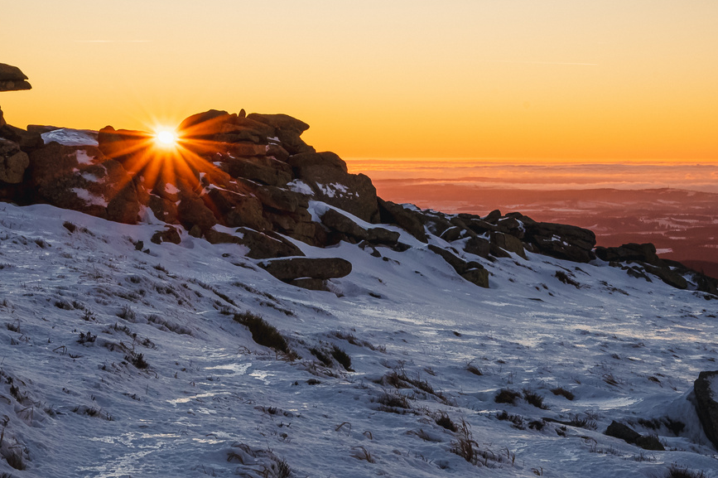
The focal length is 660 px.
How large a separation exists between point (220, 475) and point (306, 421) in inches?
96.6

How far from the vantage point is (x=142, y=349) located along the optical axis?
11.0m

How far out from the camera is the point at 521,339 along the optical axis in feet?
71.2

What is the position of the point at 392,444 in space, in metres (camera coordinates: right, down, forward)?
(0.43, 2.61, 8.12)

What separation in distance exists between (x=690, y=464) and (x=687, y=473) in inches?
34.3

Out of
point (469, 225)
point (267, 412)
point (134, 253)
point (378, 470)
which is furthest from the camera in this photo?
point (469, 225)

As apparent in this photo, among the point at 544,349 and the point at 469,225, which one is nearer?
the point at 544,349

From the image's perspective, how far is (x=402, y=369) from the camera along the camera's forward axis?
14.0 m

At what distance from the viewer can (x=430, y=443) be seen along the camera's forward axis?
8364 mm

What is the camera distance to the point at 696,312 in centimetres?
3787

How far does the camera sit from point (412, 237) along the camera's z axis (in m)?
38.7

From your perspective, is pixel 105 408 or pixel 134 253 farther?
pixel 134 253

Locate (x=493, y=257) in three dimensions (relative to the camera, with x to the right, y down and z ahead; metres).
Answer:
(8.35, 1.27, 41.38)

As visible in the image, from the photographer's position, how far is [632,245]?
57011mm

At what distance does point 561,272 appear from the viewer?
137ft

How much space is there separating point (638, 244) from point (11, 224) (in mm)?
49723

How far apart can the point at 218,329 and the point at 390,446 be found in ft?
24.8

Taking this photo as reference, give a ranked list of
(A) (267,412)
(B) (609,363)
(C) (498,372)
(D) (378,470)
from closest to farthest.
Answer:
1. (D) (378,470)
2. (A) (267,412)
3. (C) (498,372)
4. (B) (609,363)

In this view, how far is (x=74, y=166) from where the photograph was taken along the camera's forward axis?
2743cm

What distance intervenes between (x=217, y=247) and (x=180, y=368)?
16.2m

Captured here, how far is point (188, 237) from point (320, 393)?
58.0 ft

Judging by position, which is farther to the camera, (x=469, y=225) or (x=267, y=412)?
(x=469, y=225)

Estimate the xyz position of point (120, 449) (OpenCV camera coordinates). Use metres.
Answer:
(-2.47, 2.19, 6.61)
